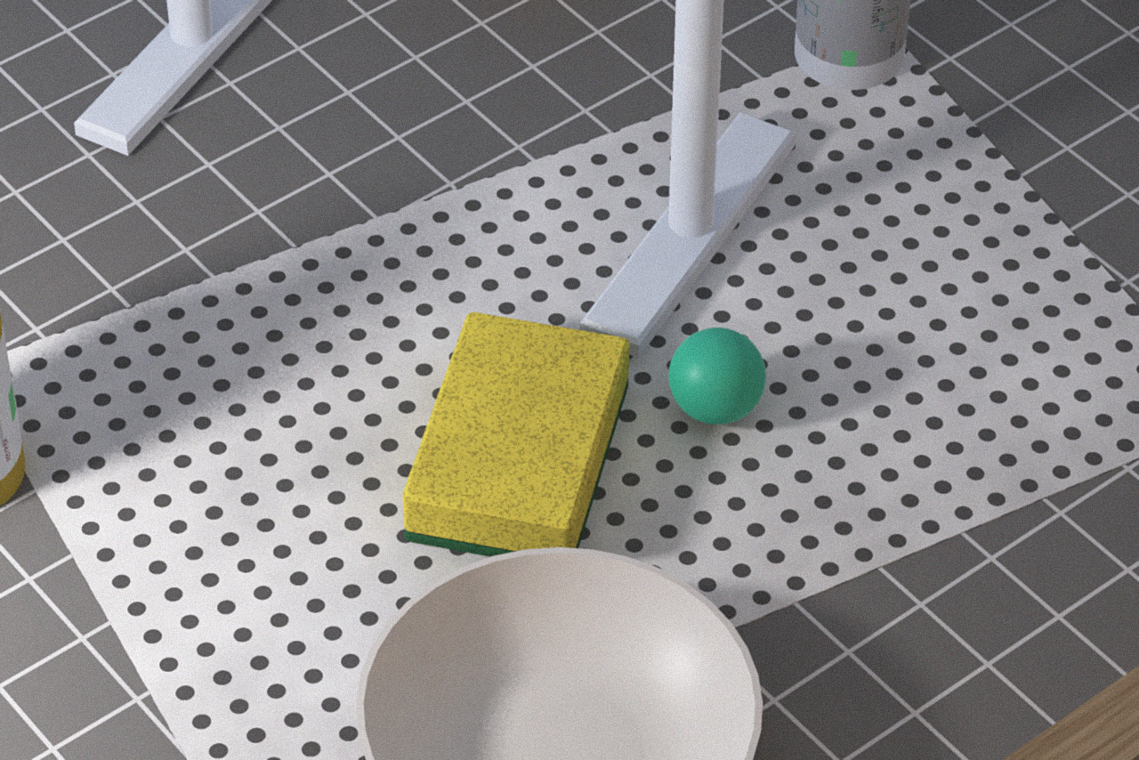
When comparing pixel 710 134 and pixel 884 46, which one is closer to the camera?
pixel 710 134

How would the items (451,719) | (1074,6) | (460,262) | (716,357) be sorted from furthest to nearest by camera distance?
(1074,6), (460,262), (716,357), (451,719)

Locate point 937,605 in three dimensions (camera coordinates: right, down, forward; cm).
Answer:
(15.6, 9.5, 145.5)

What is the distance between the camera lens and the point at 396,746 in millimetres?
1377

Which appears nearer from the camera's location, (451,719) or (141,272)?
(451,719)

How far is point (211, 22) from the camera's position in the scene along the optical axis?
5.504ft

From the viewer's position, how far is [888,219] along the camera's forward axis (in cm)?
161.3

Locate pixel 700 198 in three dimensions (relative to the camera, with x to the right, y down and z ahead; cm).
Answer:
(6.0, -8.3, 157.0)

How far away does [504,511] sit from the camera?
1.450m

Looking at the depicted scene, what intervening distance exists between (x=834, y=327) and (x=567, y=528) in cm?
19.1

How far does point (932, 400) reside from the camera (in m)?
1.535

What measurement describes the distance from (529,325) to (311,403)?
0.103 meters

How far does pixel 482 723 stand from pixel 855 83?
42.7 cm

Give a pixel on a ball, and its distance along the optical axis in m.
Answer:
[717,375], 1.493 m

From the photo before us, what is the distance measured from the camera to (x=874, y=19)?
5.391 feet

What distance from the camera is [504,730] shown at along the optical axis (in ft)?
4.604

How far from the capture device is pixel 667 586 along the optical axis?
55.69 inches

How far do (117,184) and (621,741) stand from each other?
16.02 inches
